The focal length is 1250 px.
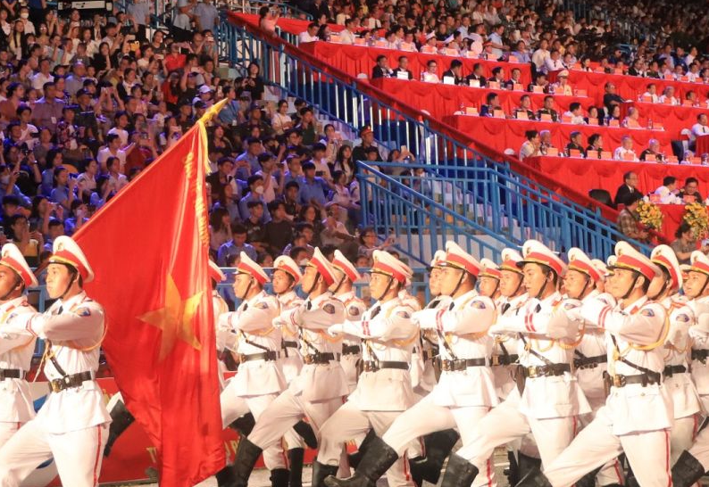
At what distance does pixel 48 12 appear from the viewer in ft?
61.3

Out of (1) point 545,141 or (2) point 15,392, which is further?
(1) point 545,141

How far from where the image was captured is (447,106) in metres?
21.3

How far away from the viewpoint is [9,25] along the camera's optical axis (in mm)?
17418

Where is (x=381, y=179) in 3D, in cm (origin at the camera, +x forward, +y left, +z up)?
(1692, -35, 86)

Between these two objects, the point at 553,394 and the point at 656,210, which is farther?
the point at 656,210

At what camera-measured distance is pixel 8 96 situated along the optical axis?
1512cm

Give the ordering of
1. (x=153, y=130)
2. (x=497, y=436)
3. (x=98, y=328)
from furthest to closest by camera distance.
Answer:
1. (x=153, y=130)
2. (x=497, y=436)
3. (x=98, y=328)

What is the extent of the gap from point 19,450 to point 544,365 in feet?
11.0

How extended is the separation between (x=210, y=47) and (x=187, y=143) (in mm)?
12274

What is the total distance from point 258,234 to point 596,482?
6.18m

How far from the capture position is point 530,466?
968 cm

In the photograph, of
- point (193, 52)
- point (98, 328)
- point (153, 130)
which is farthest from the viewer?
point (193, 52)

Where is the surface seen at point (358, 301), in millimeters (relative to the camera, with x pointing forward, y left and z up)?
(9809, -23, -455)

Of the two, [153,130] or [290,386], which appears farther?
[153,130]

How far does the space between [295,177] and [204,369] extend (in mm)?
8669

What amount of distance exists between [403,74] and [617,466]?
14.2 metres

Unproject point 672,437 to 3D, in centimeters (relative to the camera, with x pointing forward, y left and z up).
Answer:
(879, -215, -132)

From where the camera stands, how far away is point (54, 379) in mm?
7041

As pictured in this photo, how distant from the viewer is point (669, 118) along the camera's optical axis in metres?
25.3

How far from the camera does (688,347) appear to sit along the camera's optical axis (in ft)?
28.3

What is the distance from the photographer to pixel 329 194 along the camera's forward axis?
16.6m

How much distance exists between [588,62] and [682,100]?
2.13 metres
